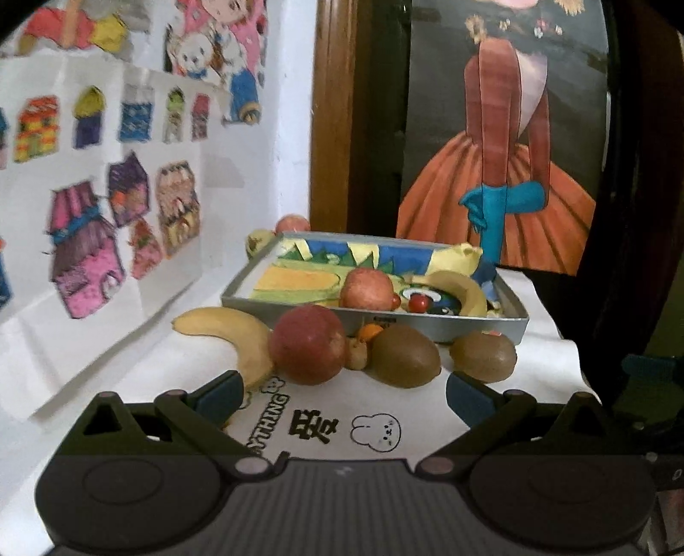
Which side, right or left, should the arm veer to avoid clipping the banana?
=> right
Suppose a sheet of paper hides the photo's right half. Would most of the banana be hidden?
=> no
